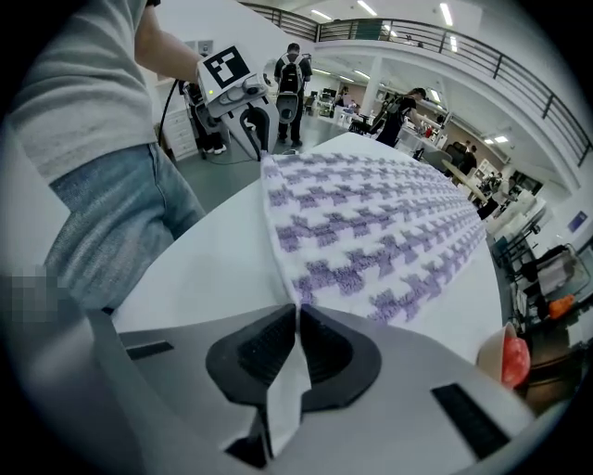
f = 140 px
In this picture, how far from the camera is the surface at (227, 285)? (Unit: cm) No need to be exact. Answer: The surface at (227, 285) sits about 13 cm away.
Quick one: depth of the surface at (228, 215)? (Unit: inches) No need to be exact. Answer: I'd say 7 in.
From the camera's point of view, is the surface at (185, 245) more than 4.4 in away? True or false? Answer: True
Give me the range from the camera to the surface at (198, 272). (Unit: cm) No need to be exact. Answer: Its depth is about 14 cm.
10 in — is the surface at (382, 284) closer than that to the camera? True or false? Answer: True
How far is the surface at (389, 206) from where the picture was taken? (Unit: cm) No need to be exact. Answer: Roughly 21 cm.
